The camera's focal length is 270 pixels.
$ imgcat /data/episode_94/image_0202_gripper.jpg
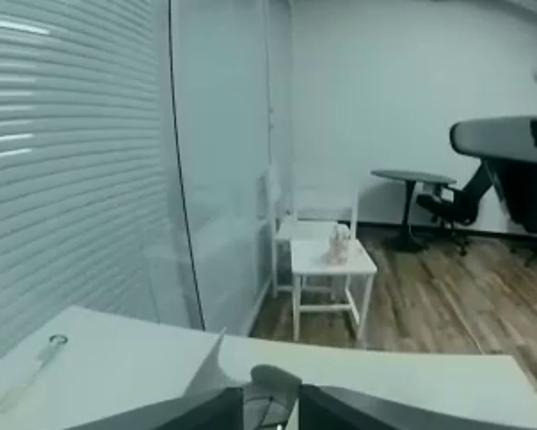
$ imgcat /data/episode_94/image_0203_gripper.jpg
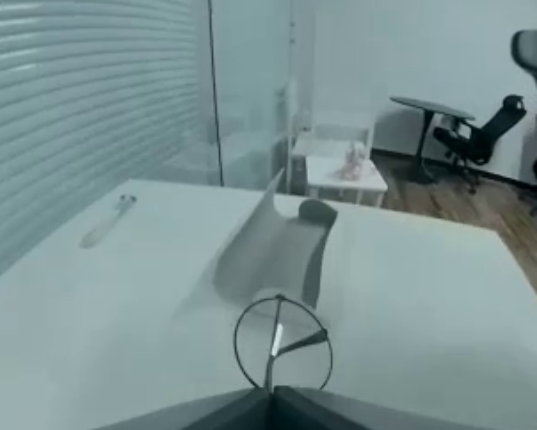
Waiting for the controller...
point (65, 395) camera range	13.1 cm
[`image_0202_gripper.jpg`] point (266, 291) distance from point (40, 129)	146.0 cm
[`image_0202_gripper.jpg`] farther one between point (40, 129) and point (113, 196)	point (113, 196)
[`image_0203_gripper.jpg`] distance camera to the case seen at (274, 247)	27.4 cm
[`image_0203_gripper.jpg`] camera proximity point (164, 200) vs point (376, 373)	point (376, 373)
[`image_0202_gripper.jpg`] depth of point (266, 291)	160.9 cm
